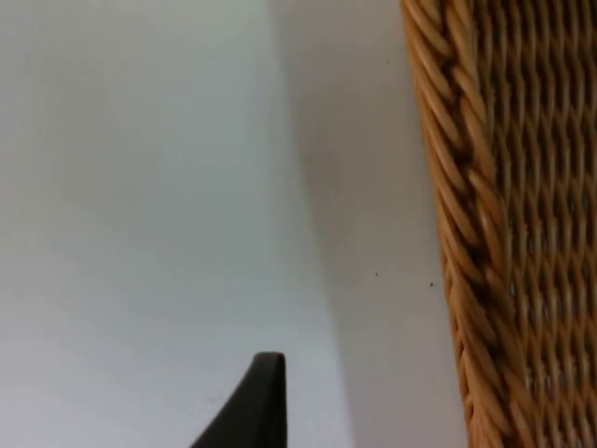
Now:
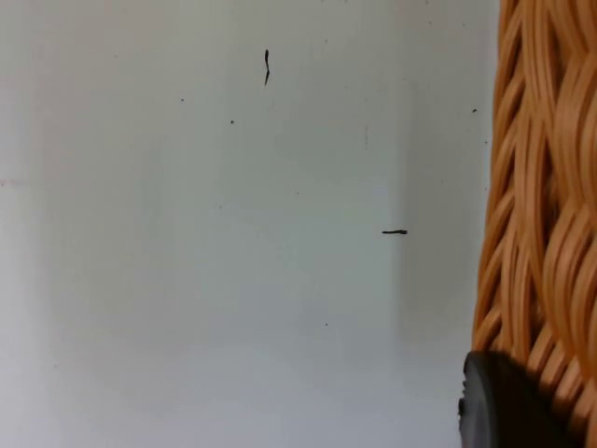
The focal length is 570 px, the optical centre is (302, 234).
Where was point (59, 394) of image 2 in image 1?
out of view
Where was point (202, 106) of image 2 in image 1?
[398, 275]
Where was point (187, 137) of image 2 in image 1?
[387, 310]
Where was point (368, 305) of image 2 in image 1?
out of view
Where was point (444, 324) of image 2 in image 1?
out of view
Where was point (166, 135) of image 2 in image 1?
[365, 313]
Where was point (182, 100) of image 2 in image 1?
[376, 272]
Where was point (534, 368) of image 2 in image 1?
moved
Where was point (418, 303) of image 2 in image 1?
out of view
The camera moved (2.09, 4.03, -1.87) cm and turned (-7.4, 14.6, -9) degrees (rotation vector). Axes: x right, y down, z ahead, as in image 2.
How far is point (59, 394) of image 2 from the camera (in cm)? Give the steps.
Same point in image 1: out of view, so can't triangulate
Depth by eye ≈ 23.5 cm
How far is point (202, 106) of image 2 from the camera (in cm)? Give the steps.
Same point in image 1: (398, 275)
Lens distortion: small
Without the rotation = (398, 275) rotated by (7.4, -14.6, 9) degrees = (250, 204)
Disparity in y = 204 − 106 = 98 px
Pixels from centre = 204 − 234 = -30 px
Depth = (focal length × move down − pixels from centre × move ahead) / disparity = (570 × 4.03 − (-30) × (-1.87)) / 98 = (2297.1 − 56.1) / 98 = 2241 / 98 = 22.9 cm
